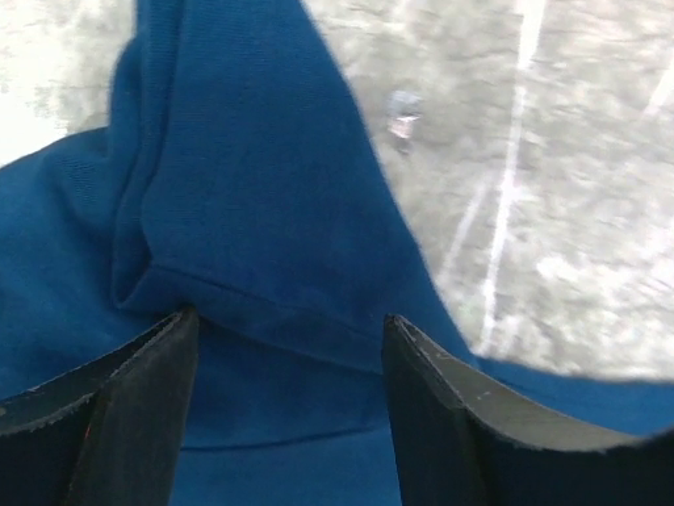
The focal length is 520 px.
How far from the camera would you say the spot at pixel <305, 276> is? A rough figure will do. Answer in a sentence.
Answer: It's roughly 158 millimetres from the lens.
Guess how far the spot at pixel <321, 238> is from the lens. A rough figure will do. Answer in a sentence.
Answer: The depth is 159 millimetres.
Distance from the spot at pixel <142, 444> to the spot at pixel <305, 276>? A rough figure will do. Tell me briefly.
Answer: Straight line: 72 millimetres.
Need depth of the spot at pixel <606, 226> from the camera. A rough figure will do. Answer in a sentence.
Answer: The camera is 213 millimetres from the spot at pixel <606, 226>.
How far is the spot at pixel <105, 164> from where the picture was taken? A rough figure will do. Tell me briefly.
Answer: Around 132 millimetres.
